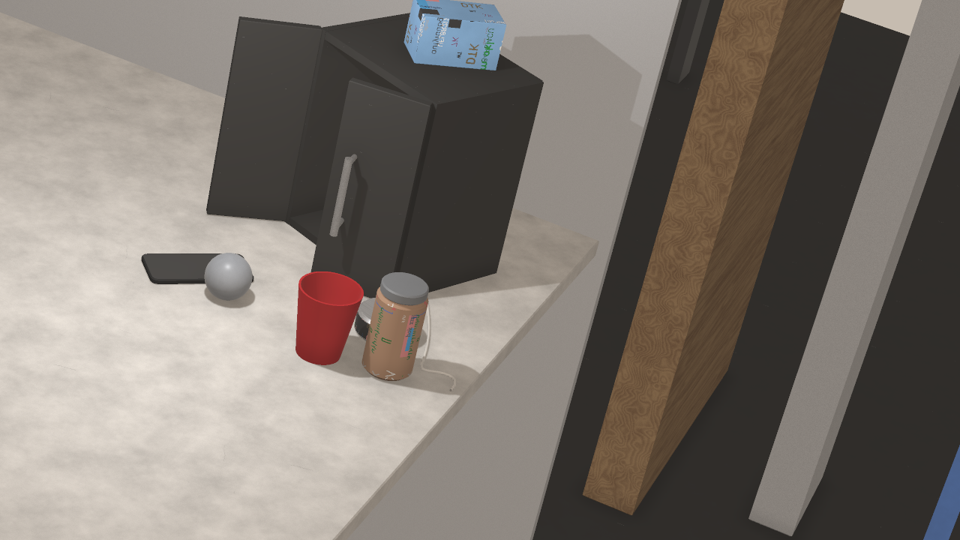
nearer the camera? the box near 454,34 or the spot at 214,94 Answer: The box near 454,34.
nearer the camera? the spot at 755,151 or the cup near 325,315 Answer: The cup near 325,315.
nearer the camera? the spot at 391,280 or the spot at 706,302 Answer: The spot at 391,280.
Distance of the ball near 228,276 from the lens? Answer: ~2.98m.
